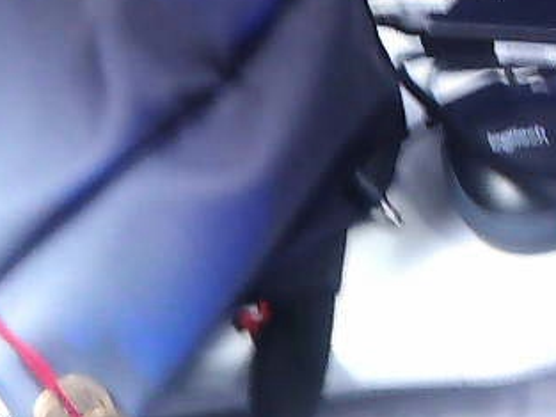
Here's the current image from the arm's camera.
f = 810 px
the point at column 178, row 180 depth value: 25.8 centimetres
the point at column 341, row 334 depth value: 30.0 centimetres
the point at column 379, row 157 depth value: 35.5 centimetres
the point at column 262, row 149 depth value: 26.7 centimetres
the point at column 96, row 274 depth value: 24.7 centimetres
